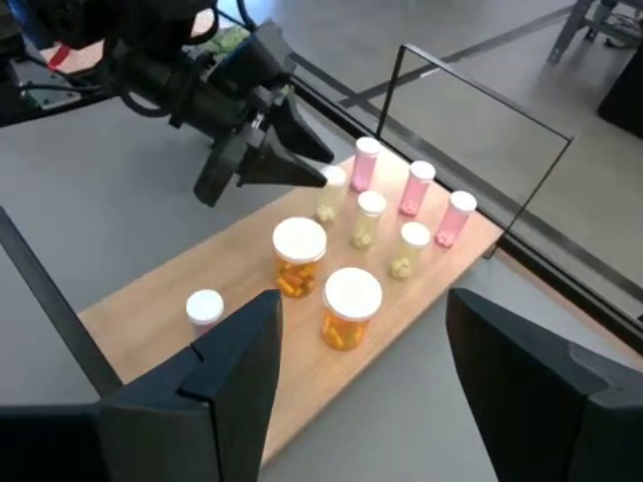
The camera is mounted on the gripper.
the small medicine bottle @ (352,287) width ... 40 millimeters
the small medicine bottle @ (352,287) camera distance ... 340 millimeters
